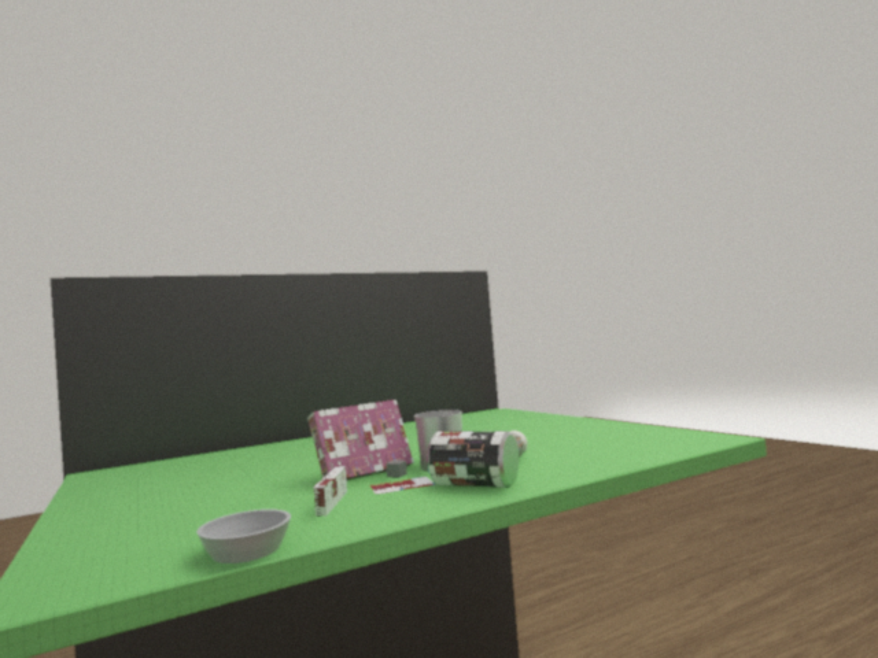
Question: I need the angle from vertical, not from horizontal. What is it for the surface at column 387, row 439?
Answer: Around 24°

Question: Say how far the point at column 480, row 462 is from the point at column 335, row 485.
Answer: Around 193 millimeters

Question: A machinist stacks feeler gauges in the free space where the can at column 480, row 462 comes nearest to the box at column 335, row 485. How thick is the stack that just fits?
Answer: Around 118 millimeters

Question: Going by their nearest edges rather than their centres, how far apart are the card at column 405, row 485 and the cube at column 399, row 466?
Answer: Around 16 millimeters

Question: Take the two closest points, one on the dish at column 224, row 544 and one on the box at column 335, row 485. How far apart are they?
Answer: Around 67 millimeters

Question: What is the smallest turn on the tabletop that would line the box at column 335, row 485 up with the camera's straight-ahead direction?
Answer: Around 4°

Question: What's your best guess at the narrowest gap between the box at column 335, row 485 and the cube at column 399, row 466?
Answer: Around 85 millimeters

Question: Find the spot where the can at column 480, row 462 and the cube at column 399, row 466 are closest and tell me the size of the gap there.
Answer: Around 77 millimeters

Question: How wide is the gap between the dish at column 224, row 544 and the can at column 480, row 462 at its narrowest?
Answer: Around 214 millimeters

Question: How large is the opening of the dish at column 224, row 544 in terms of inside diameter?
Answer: Around 84 millimeters

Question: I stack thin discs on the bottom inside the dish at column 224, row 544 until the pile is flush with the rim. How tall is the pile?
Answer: Around 25 millimeters

